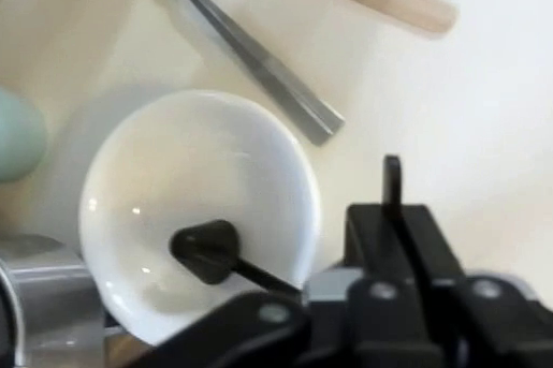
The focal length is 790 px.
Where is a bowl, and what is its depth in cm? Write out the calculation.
Pixel: (135, 165)
Endpoints: (82, 254), (306, 157)
Size in pixels = √((306 - 82)² + (254 - 157)²) = 244 px
Real size ≈ 13.4 cm
Distance = focal length · real size / size in pixels = 790 · 13.4 / 244 = 43.4 cm
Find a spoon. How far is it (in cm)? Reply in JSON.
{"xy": [210, 252], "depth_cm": 40.4}
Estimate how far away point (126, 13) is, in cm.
46.7
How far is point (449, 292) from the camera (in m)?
0.131
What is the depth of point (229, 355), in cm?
10.9
